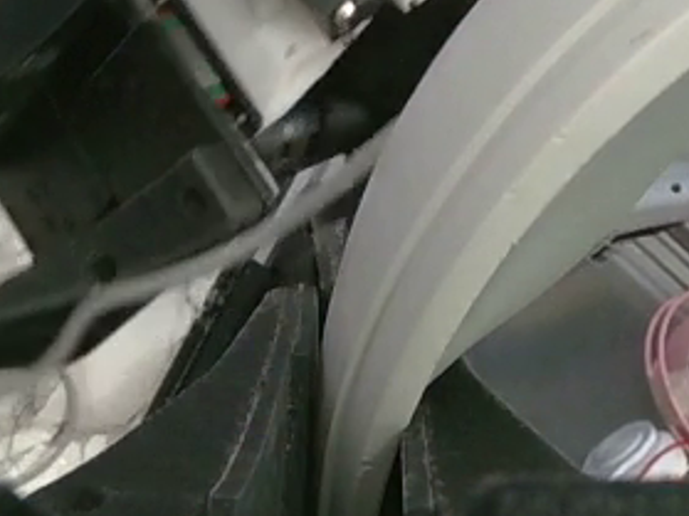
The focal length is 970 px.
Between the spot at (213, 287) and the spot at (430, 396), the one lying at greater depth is the spot at (213, 287).
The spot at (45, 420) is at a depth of fifty-seven centimetres.
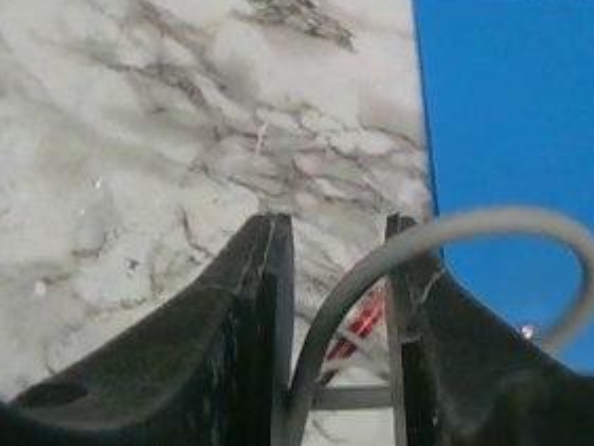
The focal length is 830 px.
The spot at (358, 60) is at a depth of forty-seven centimetres.
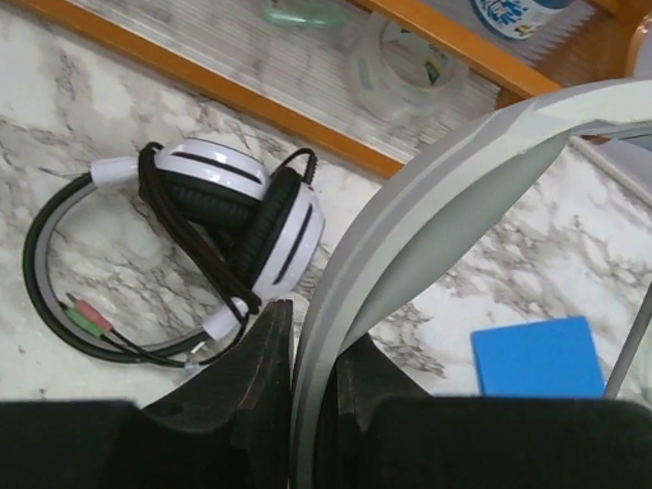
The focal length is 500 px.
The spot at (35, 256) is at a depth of thirty-four centimetres.
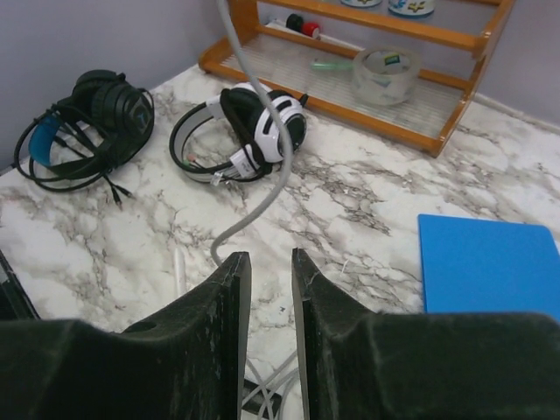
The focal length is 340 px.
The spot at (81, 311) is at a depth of forty-two centimetres.
